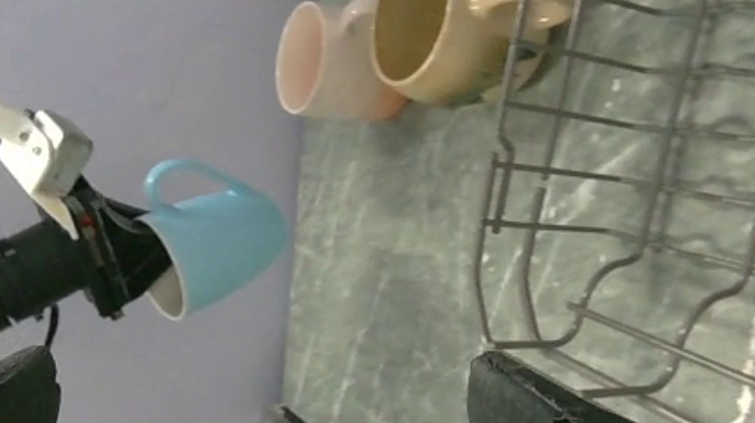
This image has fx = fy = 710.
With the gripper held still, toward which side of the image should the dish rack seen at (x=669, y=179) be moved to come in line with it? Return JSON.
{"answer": "left"}
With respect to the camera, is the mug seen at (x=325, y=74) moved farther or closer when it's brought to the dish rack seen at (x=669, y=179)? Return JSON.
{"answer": "closer"}
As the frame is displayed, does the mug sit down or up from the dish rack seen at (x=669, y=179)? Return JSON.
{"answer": "up"}
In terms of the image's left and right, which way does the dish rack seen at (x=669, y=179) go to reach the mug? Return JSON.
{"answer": "left"}
